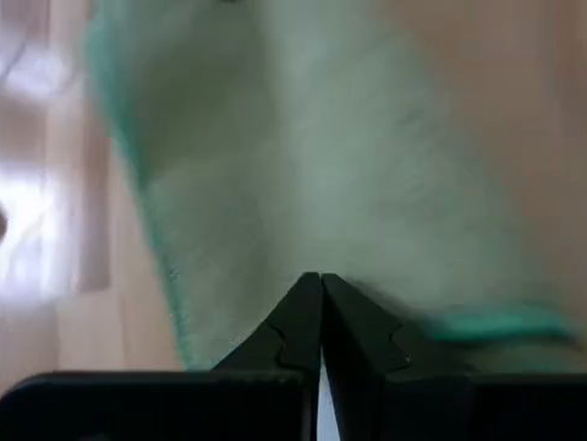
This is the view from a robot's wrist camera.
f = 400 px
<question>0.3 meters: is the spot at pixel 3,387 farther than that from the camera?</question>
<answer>no</answer>
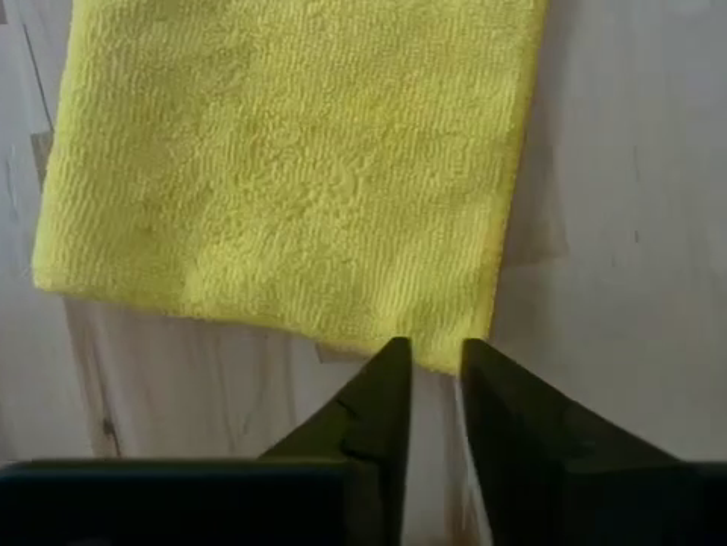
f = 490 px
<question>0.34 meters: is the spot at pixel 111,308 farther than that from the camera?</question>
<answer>no</answer>
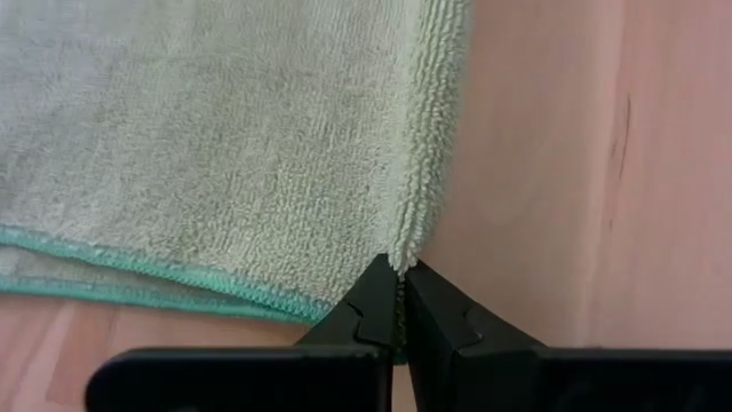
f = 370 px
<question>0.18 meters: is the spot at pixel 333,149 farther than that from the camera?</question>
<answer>no</answer>
